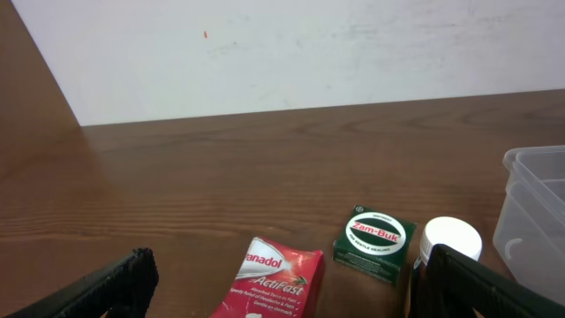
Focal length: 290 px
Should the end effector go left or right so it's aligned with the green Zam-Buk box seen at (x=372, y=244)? Right, I think.
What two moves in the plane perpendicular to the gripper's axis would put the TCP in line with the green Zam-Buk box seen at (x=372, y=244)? It's 8.3 cm right and 11.6 cm down in the gripper's frame.
